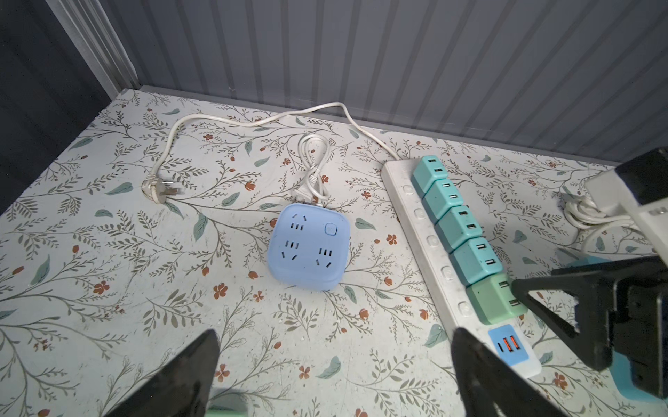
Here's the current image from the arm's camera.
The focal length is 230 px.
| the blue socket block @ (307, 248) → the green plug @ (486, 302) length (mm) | 209 |
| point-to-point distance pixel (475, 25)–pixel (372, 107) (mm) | 205 |
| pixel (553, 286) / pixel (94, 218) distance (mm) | 516 |
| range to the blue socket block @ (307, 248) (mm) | 289 |
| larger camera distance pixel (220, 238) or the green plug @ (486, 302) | pixel (220, 238) |
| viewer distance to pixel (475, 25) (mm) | 376 |
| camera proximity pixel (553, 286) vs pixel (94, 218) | pixel (553, 286) |
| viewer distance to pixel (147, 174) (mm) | 351 |
